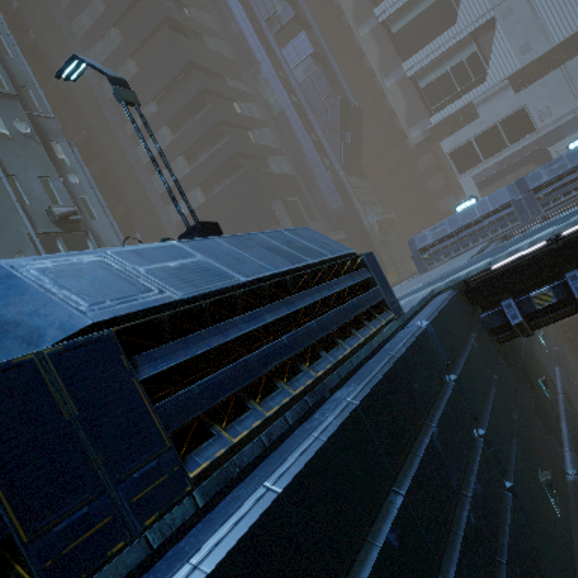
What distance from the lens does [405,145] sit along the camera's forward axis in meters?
63.3

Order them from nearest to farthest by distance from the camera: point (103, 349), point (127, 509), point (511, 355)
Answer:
point (127, 509), point (103, 349), point (511, 355)

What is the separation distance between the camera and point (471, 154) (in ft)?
153

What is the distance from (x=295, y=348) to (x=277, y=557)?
226 cm

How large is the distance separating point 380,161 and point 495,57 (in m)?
22.2

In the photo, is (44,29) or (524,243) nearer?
(524,243)

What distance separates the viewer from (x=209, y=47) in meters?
44.4

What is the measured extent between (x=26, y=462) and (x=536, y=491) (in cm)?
930

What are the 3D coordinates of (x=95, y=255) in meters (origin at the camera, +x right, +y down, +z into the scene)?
(-1.58, -0.26, 4.16)

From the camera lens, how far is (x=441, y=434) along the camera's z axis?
5.62 meters

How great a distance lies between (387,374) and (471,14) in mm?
50047

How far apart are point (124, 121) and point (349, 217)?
69.9 ft

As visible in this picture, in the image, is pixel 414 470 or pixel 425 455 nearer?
pixel 414 470

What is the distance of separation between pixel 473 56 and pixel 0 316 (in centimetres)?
5176

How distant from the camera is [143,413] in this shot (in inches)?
120

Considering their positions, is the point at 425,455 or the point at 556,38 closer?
the point at 425,455

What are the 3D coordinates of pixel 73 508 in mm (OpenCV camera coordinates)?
(-1084, 1117, 2465)

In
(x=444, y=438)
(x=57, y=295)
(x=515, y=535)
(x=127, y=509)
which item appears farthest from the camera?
(x=515, y=535)

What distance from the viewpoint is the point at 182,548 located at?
8.70ft

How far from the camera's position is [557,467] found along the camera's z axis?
37.0 feet

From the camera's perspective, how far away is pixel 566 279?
9243 millimetres

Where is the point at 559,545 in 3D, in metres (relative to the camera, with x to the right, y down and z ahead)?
(5.08, 4.82, 8.34)

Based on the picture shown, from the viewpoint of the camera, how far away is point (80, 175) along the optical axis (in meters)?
25.5
